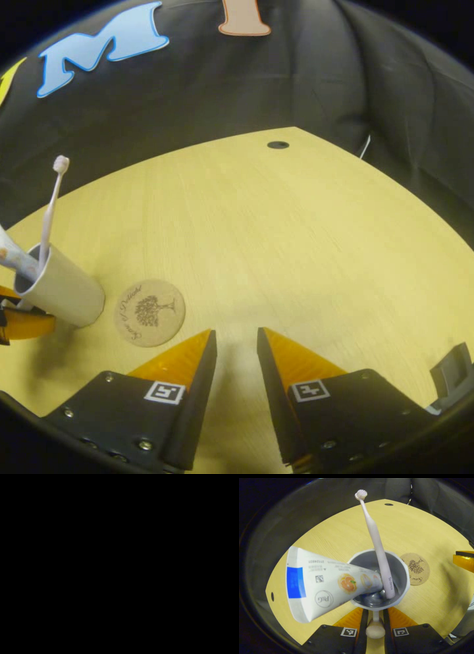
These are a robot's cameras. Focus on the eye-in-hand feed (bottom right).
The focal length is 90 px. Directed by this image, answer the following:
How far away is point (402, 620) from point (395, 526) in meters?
0.377

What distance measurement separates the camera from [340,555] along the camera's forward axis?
11.37 inches

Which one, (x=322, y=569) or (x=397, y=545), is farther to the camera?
(x=397, y=545)

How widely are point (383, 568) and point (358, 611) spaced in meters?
0.083

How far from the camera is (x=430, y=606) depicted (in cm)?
14.2

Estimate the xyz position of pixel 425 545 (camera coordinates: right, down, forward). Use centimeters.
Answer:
(24.7, -9.6, 23.2)

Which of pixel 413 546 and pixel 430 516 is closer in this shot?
pixel 413 546

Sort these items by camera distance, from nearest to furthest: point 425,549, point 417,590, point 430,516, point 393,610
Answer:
point 393,610 < point 417,590 < point 425,549 < point 430,516

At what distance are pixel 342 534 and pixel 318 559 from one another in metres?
0.334

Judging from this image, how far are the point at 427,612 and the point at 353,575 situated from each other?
0.788ft

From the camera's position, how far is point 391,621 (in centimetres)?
7.4

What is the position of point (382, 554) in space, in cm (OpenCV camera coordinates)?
(2.6, -1.4, 8.2)

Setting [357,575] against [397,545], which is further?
[397,545]

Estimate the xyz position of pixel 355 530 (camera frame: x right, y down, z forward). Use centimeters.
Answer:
(-1.3, -17.0, 33.8)

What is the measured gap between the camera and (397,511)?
370 millimetres

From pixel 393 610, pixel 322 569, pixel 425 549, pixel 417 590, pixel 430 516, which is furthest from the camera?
pixel 430 516

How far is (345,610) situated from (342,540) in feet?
0.893

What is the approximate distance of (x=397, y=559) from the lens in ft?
0.270

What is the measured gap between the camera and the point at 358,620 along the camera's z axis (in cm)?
8.6

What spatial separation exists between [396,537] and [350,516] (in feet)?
1.013

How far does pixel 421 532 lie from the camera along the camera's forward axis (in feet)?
0.862

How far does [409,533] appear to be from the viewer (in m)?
0.273

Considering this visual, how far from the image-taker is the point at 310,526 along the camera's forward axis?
16.42 inches
